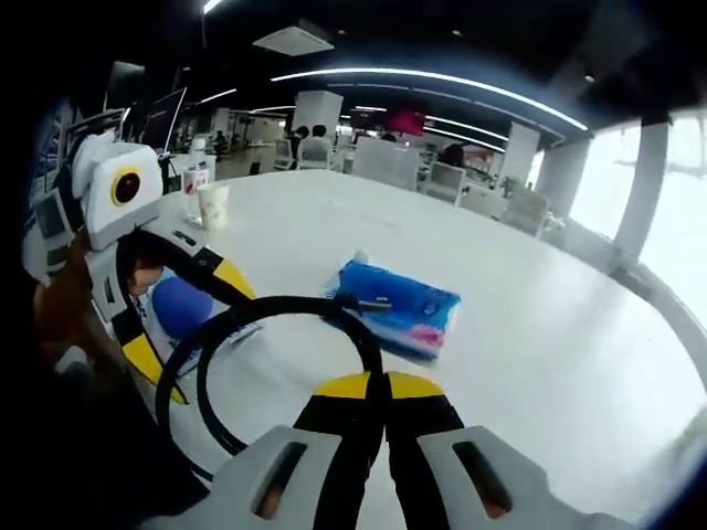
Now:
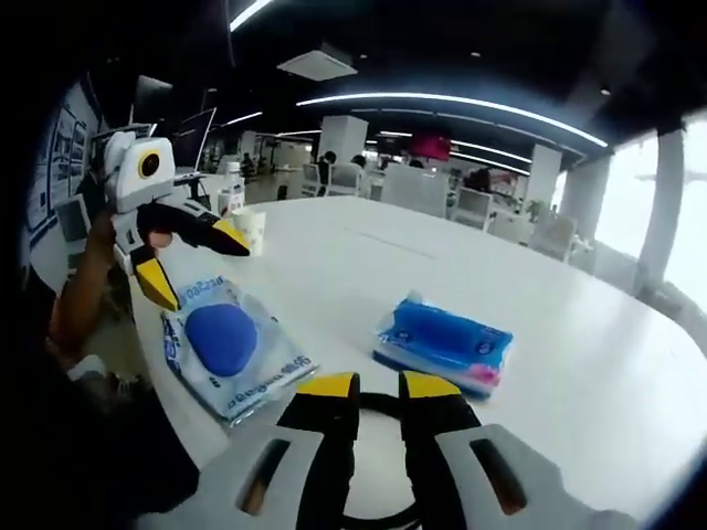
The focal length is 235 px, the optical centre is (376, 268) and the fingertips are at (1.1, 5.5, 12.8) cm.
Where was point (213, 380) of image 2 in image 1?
[172, 343]
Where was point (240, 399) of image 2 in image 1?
[191, 357]
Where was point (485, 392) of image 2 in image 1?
[431, 354]
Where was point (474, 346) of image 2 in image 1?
[419, 306]
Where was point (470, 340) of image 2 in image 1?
[414, 301]
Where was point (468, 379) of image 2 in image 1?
[411, 339]
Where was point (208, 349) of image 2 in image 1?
[170, 318]
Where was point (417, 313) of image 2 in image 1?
[362, 273]
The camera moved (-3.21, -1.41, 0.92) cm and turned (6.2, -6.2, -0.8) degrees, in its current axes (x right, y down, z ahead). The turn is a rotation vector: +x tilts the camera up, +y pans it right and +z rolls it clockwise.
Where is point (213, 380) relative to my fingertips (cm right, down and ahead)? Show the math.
Match in image 1: (172, 343)
Lens distortion: too large to triangulate
Depth ≈ 15.2 cm
Right of the camera ≈ -14.3 cm
Down from the camera ≈ 9.8 cm
Offset = (right, down, depth) − fingertips = (-14.3, 9.8, 15.2) − (1.1, 5.5, 12.8) = (-15.4, 4.3, 2.4) cm
Between the fingers? no
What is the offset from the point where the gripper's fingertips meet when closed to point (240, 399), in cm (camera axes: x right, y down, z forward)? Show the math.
Match in image 1: (191, 357)
Lens distortion: too large to triangulate
Depth ≈ 13.7 cm
Right of the camera ≈ -10.4 cm
Down from the camera ≈ 10.0 cm
Offset = (right, down, depth) − fingertips = (-10.4, 10.0, 13.7) − (1.1, 5.5, 12.8) = (-11.5, 4.5, 0.9) cm
Between the fingers? no
